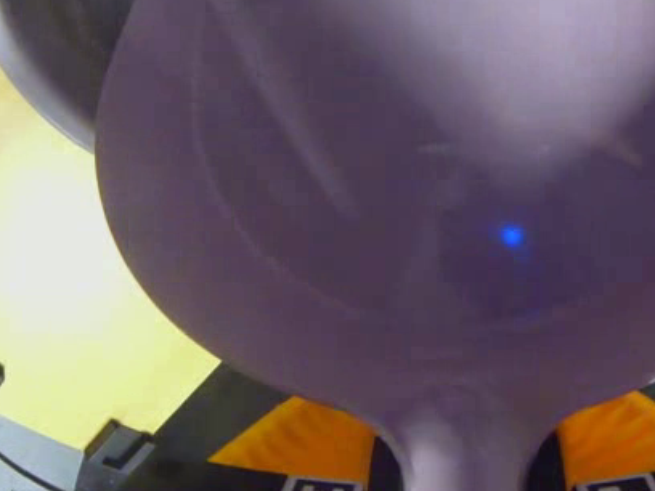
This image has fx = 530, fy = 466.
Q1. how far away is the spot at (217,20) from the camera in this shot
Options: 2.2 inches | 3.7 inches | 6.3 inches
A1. 6.3 inches

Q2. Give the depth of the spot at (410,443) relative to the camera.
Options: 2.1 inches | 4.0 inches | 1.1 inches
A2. 4.0 inches

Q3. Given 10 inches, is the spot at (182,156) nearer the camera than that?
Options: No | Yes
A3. Yes

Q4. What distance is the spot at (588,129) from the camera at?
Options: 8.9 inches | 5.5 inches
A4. 5.5 inches

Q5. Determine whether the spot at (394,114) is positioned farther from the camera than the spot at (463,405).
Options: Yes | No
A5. Yes

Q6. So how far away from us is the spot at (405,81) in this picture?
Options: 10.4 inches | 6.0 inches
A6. 6.0 inches

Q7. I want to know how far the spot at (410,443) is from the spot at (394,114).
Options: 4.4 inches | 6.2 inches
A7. 4.4 inches

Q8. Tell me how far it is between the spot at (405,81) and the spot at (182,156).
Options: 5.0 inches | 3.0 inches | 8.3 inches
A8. 3.0 inches

